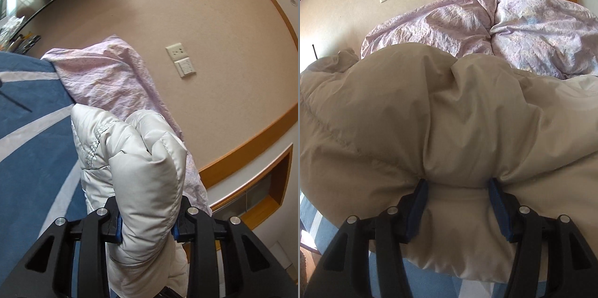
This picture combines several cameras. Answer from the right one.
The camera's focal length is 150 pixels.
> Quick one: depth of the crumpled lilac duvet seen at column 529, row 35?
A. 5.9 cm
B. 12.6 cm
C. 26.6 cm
C
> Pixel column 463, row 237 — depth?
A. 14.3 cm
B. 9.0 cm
B
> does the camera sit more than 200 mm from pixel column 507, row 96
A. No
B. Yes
A
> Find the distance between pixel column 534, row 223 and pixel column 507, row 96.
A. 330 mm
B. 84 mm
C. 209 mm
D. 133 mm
B
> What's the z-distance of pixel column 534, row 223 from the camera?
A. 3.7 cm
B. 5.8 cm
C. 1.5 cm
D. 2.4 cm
B
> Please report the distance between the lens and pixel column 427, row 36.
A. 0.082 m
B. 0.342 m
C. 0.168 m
B
